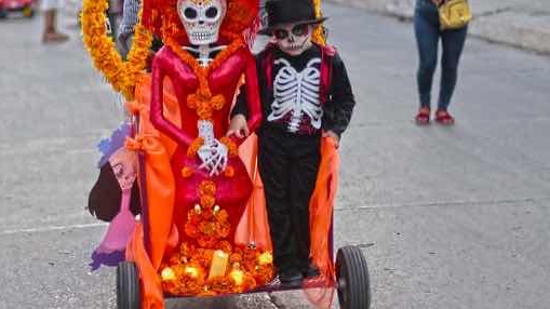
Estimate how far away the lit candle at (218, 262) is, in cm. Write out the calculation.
Endpoints: (221, 250), (214, 278)
True size ≈ 11.2 cm
Apparent size = sqrt((221 - 214)^2 + (278 - 250)^2) = 29 px
Focal length ≈ 1360 px
Distance from the camera = focal length * true size / apparent size = 1360 * 11.2 / 29 = 525.2 cm
